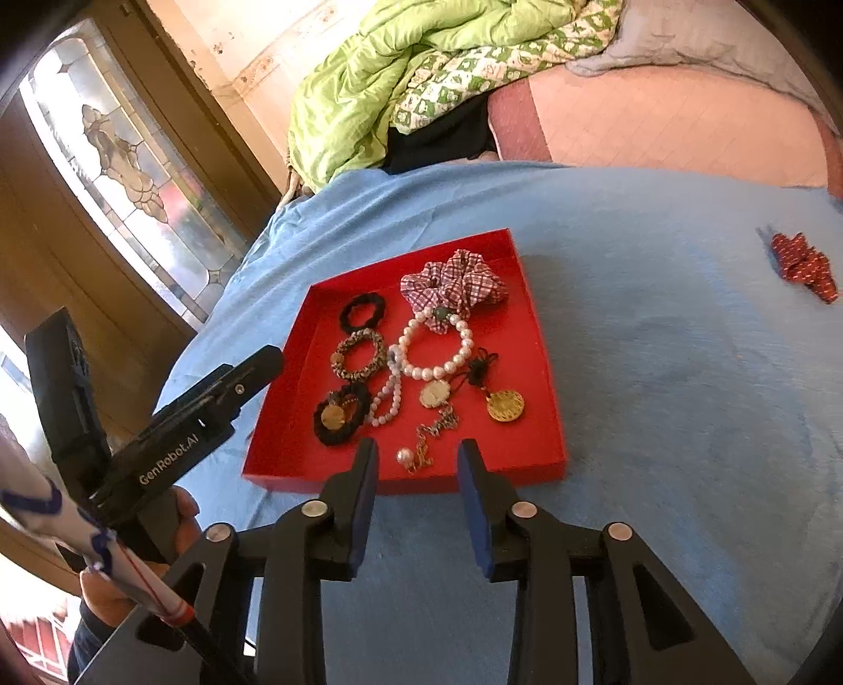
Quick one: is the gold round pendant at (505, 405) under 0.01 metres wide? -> Nope.
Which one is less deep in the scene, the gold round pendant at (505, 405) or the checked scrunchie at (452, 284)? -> The gold round pendant.
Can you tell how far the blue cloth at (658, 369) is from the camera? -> About 0.182 metres.
